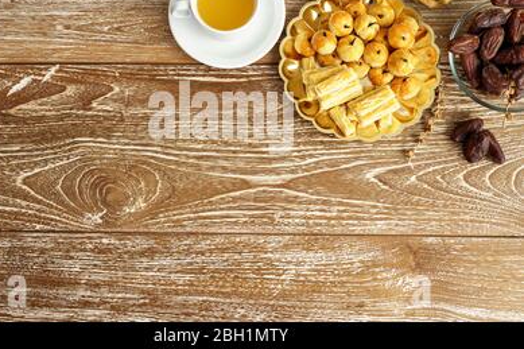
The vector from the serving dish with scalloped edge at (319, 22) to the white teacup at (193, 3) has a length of 0.6 feet.
